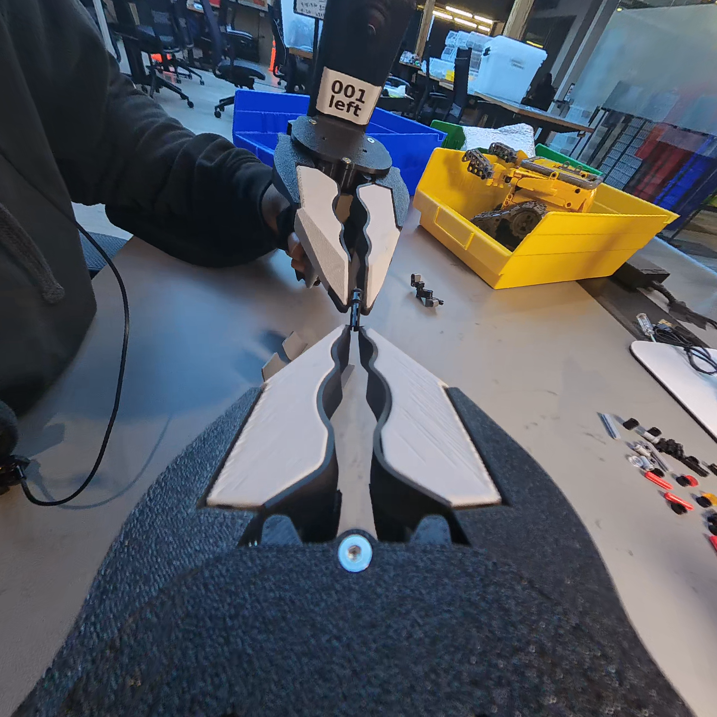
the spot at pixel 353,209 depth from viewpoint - 19.8 cm
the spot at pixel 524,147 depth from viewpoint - 59.7 cm
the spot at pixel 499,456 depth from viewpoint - 7.3 cm
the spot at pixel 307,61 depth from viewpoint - 213.6 cm
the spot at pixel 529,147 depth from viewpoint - 59.4 cm
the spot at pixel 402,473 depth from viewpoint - 6.9 cm
